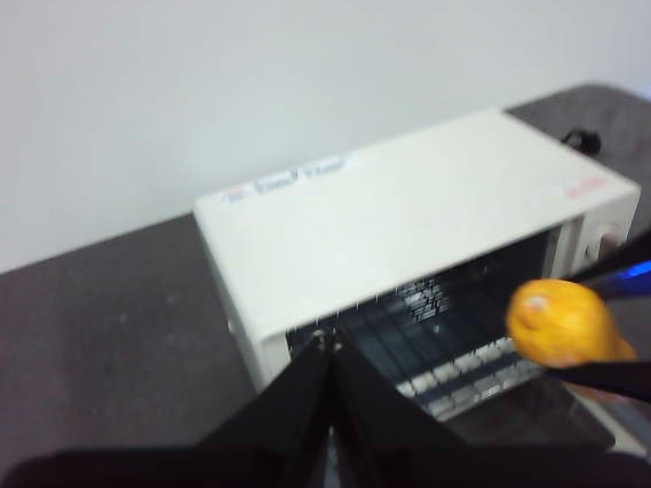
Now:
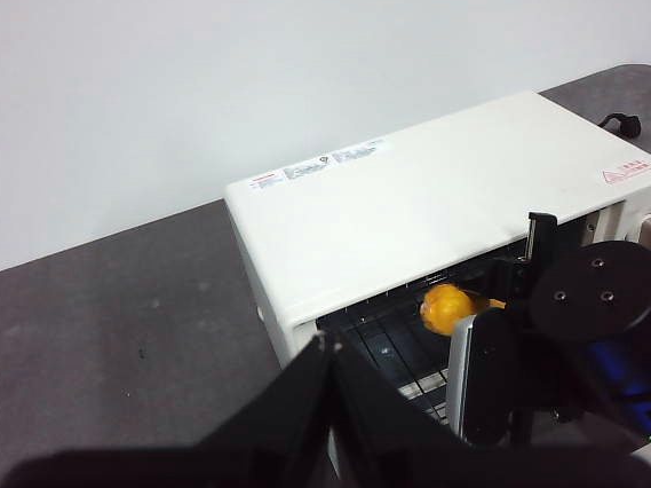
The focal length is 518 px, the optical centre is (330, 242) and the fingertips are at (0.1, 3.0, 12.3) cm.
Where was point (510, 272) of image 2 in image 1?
[475, 286]
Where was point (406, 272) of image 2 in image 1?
[375, 284]
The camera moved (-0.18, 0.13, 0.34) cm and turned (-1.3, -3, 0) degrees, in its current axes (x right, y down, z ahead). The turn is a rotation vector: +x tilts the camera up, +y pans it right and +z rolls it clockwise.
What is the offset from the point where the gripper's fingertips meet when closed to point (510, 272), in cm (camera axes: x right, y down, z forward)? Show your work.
Match in image 1: (475, 286)
Lens distortion: small
With the camera's turn undone = (475, 286) rotated by (1.3, 3, 0) degrees = (504, 275)
Parallax in x = 504 - 510 = -6 px, too small to triangulate
Depth ~ 31.6 cm
Right of the camera = (x - centre x) * depth / focal length = (510 - 330) * 31.6 / 518 = 11.0 cm
Down from the camera = (y - centre y) * depth / focal length = (272 - 242) * 31.6 / 518 = 1.8 cm
From the fingertips = (right, down, depth) - fingertips = (11.0, 1.8, 31.6) - (0.1, 3.0, 12.3) = (10.9, -1.2, 19.3) cm
Between the fingers? no
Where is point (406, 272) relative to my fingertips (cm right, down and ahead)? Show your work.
Match in image 1: (375, 284)
Lens distortion: small
With the camera's turn undone = (375, 284) rotated by (1.3, 3, 0) degrees = (402, 272)
Parallax in x = 402 - 406 = -4 px, too small to triangulate
Depth ~ 38.2 cm
Right of the camera = (x - centre x) * depth / focal length = (406 - 330) * 38.2 / 518 = 5.6 cm
Down from the camera = (y - centre y) * depth / focal length = (272 - 242) * 38.2 / 518 = 2.2 cm
From the fingertips = (right, down, depth) - fingertips = (5.6, 2.2, 38.2) - (0.1, 3.0, 12.3) = (5.5, -0.8, 25.9) cm
Between the fingers? no
